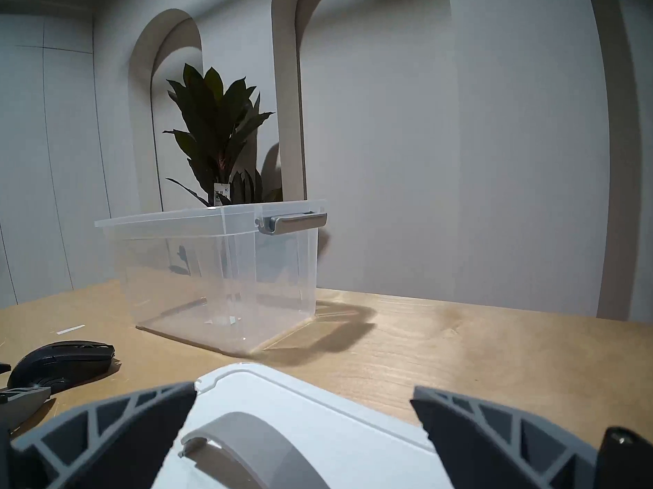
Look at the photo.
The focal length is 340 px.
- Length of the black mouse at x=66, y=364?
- 11.4 cm
